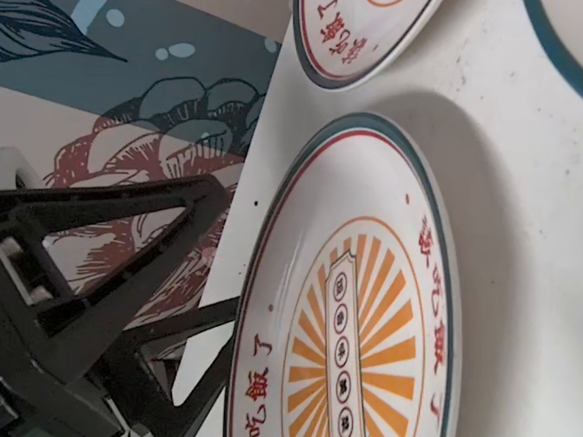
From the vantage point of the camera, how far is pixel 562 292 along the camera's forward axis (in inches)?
5.32

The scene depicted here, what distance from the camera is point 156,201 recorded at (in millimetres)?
238

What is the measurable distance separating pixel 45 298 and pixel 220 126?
11.00 inches

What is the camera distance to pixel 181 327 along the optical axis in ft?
1.050

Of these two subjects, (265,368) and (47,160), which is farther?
(47,160)

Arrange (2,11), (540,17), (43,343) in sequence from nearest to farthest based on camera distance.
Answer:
(540,17), (43,343), (2,11)

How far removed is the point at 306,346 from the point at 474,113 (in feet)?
0.401

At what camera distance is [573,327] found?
0.425ft

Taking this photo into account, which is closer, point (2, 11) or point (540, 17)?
point (540, 17)

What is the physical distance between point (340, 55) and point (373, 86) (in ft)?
0.070

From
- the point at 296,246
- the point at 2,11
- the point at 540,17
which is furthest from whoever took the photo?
the point at 2,11

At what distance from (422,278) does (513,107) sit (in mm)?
57

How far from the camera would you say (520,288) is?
149 millimetres

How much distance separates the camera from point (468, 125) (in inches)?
7.33

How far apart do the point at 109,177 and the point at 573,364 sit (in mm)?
403

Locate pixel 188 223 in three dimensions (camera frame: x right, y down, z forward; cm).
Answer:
(-3.4, 0.2, 23.5)

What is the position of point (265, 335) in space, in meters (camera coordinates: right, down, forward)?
(-0.009, 0.053, 0.293)

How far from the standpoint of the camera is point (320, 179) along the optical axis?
258 millimetres

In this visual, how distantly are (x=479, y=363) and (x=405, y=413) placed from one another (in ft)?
0.109

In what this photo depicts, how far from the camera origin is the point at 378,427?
19.5 cm

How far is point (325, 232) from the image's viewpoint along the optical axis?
25.8 cm

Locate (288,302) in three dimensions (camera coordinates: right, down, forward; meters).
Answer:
(0.001, 0.037, 0.282)
